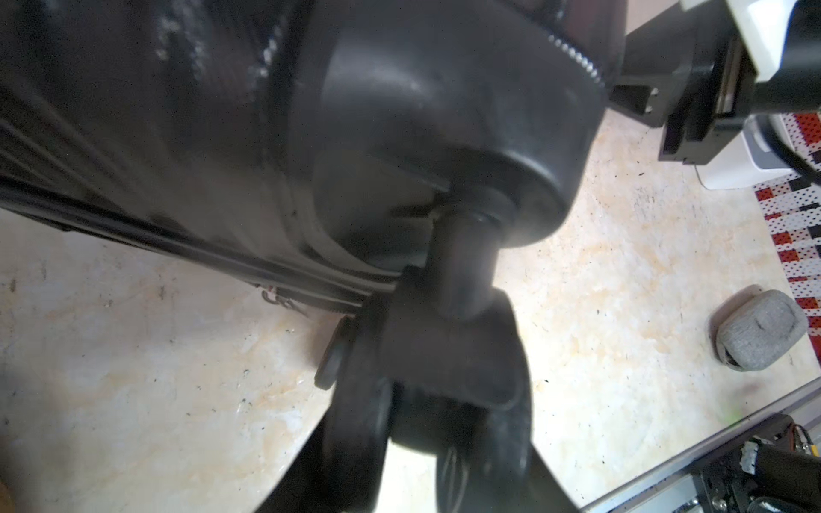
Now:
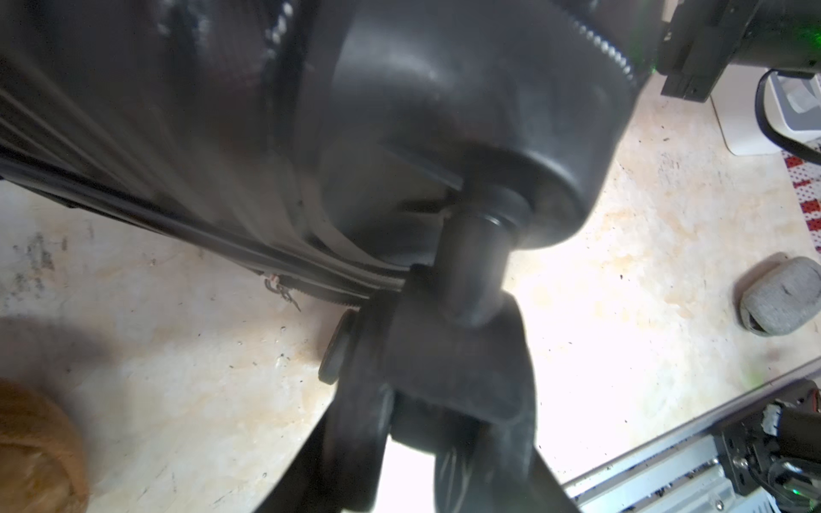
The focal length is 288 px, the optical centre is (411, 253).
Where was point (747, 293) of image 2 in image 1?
[722, 327]
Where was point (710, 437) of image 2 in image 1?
[689, 477]
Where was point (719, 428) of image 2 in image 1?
[698, 466]
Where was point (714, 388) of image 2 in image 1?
[692, 424]
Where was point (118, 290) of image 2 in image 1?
[69, 334]
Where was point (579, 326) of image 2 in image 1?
[555, 363]
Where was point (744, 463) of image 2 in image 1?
[723, 504]
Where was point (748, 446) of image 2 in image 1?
[726, 486]
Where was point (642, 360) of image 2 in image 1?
[620, 397]
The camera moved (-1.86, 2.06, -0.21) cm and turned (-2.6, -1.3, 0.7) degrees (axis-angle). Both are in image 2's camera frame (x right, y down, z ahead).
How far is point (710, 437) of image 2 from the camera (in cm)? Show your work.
Match in image 1: (689, 477)
Lens distortion: small, but non-square pixels can throw off triangulation
Depth by eye ~ 33.4 cm
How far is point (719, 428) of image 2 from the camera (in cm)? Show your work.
Match in image 1: (698, 466)
Lens distortion: small, but non-square pixels can throw off triangulation
Depth by eye ~ 33.3 cm
